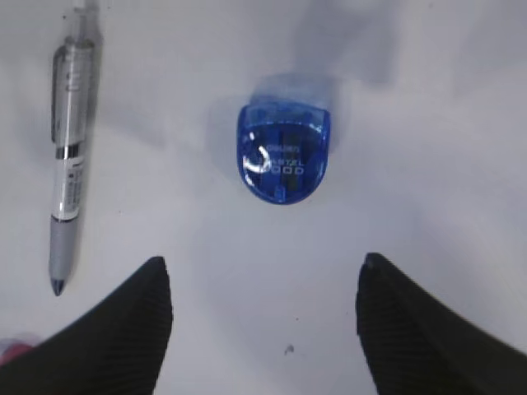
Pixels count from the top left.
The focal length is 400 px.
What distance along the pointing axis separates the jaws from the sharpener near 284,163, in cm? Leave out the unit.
4.5
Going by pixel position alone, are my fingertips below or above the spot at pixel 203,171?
below
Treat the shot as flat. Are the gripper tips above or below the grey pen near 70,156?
below
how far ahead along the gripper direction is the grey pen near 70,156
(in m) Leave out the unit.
0.069
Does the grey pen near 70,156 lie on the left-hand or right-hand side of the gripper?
left
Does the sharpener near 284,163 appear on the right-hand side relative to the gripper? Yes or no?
yes
